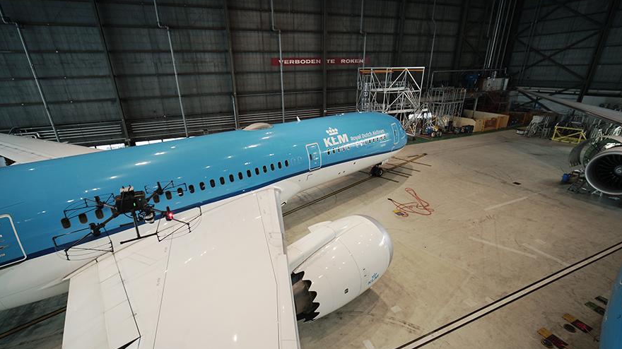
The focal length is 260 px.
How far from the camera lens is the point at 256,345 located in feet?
10.8

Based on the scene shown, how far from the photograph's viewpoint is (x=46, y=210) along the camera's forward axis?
17.4ft

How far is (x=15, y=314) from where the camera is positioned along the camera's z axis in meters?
6.66

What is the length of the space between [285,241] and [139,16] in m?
18.4

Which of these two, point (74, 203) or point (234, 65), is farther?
point (234, 65)

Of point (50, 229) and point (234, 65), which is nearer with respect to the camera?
point (50, 229)

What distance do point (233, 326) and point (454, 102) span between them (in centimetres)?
2780

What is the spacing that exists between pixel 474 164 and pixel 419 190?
602cm

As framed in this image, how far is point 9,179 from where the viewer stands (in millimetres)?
5371

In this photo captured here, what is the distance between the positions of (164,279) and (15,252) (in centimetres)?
321

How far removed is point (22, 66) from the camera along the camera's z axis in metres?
14.8

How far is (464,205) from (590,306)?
18.0ft

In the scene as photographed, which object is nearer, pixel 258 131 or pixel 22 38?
pixel 258 131

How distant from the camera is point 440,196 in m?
12.5

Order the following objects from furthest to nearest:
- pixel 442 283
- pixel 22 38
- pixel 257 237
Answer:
pixel 22 38
pixel 442 283
pixel 257 237

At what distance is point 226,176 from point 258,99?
14.2 m

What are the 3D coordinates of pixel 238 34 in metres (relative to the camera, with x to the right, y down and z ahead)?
(-5.16, -9.89, 18.75)

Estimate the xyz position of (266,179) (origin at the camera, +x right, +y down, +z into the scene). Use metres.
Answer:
(-1.53, 0.19, 8.96)

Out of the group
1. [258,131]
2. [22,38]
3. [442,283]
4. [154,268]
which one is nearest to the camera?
[154,268]

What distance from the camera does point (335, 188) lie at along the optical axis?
13736 millimetres

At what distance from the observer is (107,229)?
5892 mm

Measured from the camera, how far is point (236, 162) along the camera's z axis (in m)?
8.30

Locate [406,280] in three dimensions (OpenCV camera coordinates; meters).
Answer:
(2.77, 3.09, 7.50)
